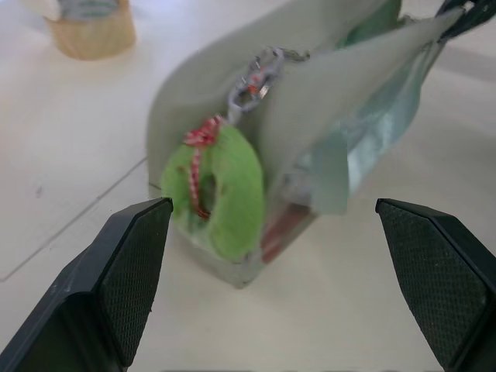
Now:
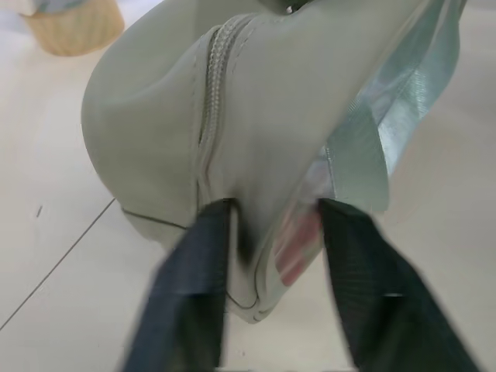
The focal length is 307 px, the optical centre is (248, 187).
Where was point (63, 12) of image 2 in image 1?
[84, 22]
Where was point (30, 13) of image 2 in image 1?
[55, 19]
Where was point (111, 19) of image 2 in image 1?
[126, 34]
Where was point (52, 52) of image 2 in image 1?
[66, 54]
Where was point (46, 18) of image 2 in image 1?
[68, 25]
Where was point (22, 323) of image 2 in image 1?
[16, 288]
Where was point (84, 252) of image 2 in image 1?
[81, 232]
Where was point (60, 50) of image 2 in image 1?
[74, 53]
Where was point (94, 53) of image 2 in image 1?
[106, 60]
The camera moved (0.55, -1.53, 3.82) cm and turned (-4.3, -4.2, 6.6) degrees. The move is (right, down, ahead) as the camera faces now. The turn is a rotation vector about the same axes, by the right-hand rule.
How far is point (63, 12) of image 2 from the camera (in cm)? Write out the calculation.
In image 1: (84, 22)
Lens distortion: small
Without the rotation = (84, 22) rotated by (4.3, 4.2, -6.6) degrees = (87, 17)
Parallax in x = 87 - 63 = 24 px
Pixels from centre = 87 - 248 = -161 px
Depth = (focal length * move right - pixels from centre * move ahead) / parallax = (307 * 0.55 - (-161) * 3.82) / 24 = (168.85 - (-615.02)) / 24 = 783.87 / 24 = 32.7 cm
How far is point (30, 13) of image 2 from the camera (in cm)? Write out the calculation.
In image 1: (55, 19)
Lens distortion: too large to triangulate
Depth by eye: about 32.3 cm
